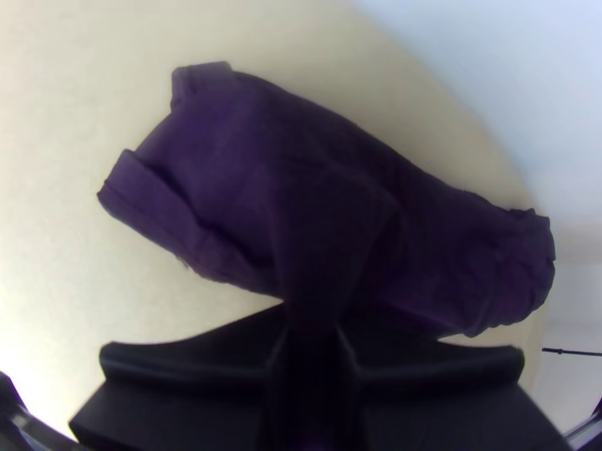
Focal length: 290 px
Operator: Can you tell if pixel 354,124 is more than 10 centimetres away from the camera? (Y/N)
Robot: Y.
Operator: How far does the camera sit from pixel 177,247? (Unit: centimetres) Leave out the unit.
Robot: 13.0
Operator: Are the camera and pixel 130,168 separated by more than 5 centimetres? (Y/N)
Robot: Y.
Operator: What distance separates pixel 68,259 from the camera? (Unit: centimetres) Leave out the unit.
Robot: 10.5
